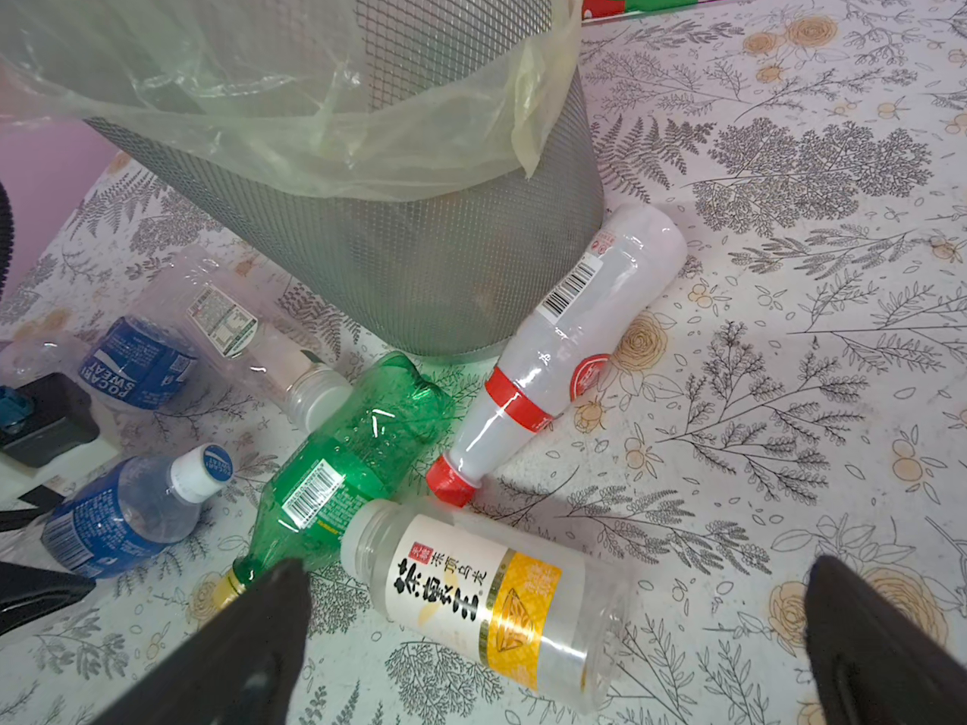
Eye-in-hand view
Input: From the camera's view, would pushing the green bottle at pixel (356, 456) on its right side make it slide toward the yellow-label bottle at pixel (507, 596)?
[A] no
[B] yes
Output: [A] no
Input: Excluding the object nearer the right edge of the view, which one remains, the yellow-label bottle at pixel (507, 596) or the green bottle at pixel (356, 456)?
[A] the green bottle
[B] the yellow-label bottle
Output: [A] the green bottle
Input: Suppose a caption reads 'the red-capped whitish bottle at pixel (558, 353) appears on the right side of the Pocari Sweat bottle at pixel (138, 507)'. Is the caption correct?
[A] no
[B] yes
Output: [B] yes
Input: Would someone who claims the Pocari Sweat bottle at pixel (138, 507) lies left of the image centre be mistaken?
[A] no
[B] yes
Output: [A] no
